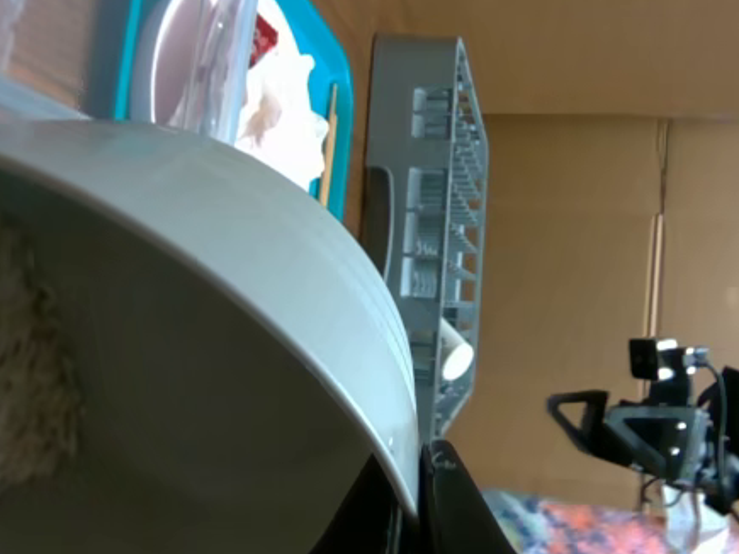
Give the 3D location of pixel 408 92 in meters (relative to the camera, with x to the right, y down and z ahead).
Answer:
(0.047, -0.218, 0.646)

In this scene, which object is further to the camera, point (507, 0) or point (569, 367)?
point (569, 367)

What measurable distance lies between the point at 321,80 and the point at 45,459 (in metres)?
0.436

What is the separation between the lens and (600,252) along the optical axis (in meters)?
1.090

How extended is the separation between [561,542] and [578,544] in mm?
33

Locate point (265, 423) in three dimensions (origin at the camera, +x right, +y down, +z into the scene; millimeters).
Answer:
(-24, 34, 131)

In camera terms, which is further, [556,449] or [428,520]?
[556,449]

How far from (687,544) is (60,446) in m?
1.209

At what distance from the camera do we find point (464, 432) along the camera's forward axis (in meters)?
1.118

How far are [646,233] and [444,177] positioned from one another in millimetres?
645

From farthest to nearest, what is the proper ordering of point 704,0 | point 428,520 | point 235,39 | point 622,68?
point 622,68, point 704,0, point 235,39, point 428,520

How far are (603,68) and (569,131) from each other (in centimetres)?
23.1

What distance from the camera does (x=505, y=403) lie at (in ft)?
3.624

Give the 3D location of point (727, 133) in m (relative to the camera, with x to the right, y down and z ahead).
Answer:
(0.725, -0.290, 1.047)

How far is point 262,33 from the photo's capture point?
33.4 centimetres

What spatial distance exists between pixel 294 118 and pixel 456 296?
68.8 cm

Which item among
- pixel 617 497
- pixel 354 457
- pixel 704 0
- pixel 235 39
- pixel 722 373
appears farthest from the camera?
pixel 617 497

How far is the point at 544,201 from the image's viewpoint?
3.699ft

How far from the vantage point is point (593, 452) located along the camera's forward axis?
53.4 cm

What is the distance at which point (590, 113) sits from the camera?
1.087 m

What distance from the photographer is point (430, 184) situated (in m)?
0.641

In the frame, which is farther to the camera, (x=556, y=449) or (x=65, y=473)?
(x=556, y=449)

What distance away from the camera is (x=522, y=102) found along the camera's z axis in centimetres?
107.5
